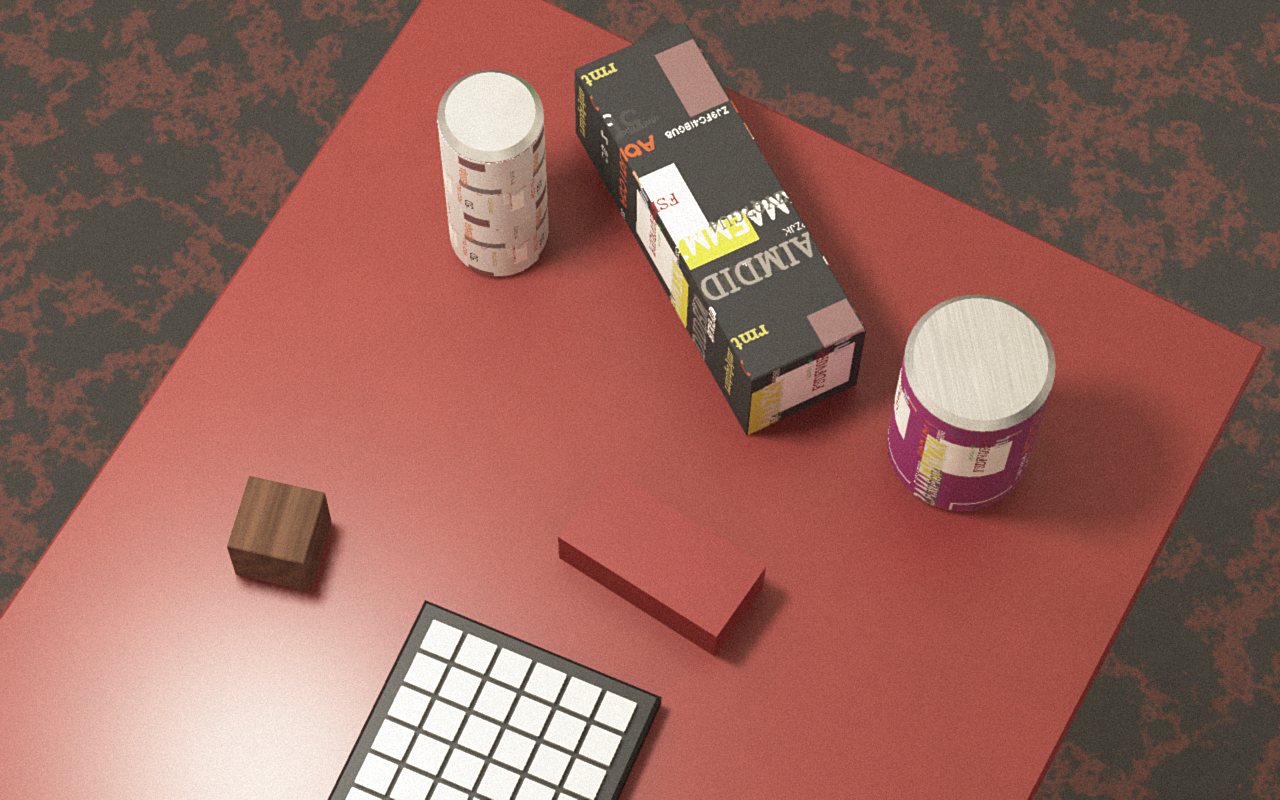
Checking: how far is the box at <717, 228> from the cube at <279, 533>? Answer: 27 cm
Checking: how far is the can at <969, 401> from the spot at <677, 199>? Answer: 20 cm
Checking: how far is the spot at <137, 546> from the spot at <61, 295>? Answer: 99 cm
Checking: how far is the spot at <753, 146> from the spot at <484, 251>? Answer: 15 cm
